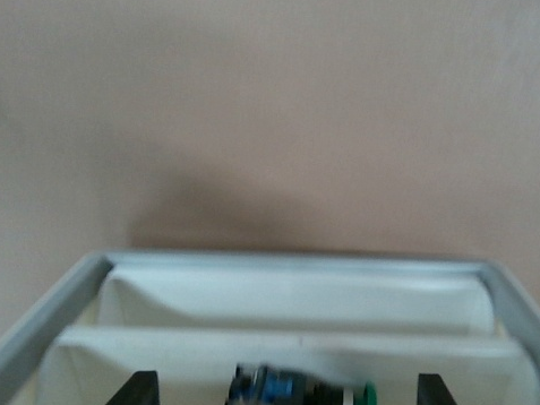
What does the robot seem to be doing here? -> Possibly reaching into a bin
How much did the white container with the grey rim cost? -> I can't tell its price from a photo.
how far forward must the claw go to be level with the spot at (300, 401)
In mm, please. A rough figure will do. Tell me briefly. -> The spot at (300, 401): 55 millimeters.
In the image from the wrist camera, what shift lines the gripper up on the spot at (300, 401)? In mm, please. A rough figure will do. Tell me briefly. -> 2 millimeters to the right and 28 millimeters down.
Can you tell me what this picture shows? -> A white container with a grey rim sits against a plain beige surface, with a small black, blue and green object and two dark gripper tips at the bottom edge.
